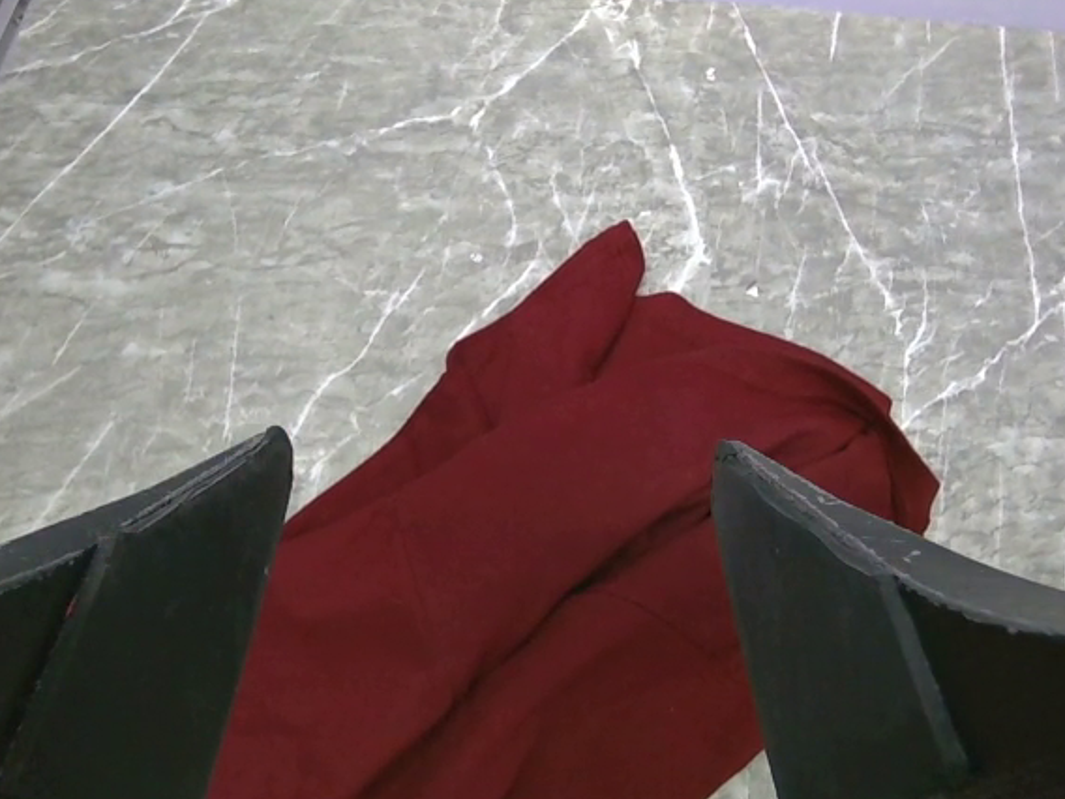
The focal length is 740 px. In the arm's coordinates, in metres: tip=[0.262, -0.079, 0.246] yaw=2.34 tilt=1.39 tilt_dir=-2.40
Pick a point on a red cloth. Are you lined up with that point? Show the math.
Red cloth: pixel (495, 629)
Going straight down, the gripper lands at: (459, 620)
Gap right in the image ≈ 0.015 m
Gap up in the image ≈ -0.003 m
Image right, in the arm's axes = (cos(yaw), sin(yaw)) = (cos(2.34), sin(2.34)) = (-0.696, 0.718)
Image up, in the arm's axes = (-sin(yaw), cos(yaw)) = (-0.718, -0.696)
Move = gap right · image right + gap up · image up = 0.015 · (-0.696, 0.718) + (-0.003) · (-0.718, -0.696) = (-0.008, 0.013) m
Target = tip + move = (0.262, -0.079) + (-0.008, 0.013) = (0.254, -0.066) m
Distance to move = √((-0.008)² + 0.013²) = 0.015 m
Lined up (within 0.02 m)? 0.015 < 0.02, so yes
